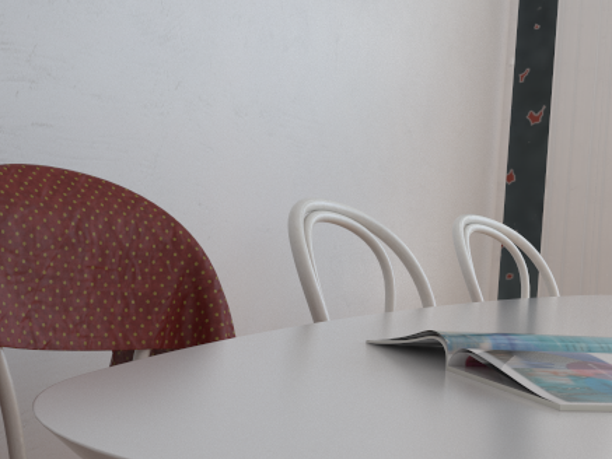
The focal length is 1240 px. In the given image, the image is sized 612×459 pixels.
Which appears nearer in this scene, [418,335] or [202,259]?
[418,335]

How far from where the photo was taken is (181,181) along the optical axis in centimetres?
209

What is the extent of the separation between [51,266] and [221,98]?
844 millimetres

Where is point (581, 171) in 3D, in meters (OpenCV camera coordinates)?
(0.83, -0.17, 3.67)

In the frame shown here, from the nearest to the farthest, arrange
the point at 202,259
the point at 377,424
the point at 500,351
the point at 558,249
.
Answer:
the point at 377,424 → the point at 500,351 → the point at 202,259 → the point at 558,249

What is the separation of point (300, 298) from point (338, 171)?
31cm

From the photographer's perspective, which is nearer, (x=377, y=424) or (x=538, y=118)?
(x=377, y=424)

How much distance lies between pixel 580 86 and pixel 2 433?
94.7 inches

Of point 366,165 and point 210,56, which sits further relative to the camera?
point 366,165

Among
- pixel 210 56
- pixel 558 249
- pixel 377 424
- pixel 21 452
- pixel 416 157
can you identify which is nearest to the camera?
pixel 377 424

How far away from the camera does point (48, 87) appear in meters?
1.75

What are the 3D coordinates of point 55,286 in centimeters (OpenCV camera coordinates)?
(-27, 6, 141)

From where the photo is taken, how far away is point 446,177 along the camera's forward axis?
3375 mm

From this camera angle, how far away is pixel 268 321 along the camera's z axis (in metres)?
2.43

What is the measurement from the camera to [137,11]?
1.93 meters

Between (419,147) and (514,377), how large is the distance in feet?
7.54

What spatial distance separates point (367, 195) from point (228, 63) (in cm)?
74

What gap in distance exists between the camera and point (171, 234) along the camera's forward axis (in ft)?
5.03

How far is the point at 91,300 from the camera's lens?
1445 mm

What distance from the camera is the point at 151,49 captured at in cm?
198

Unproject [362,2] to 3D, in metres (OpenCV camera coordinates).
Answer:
(0.12, -0.50, 2.74)

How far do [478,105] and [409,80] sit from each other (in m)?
0.60

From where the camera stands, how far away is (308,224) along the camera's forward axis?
71.1 inches
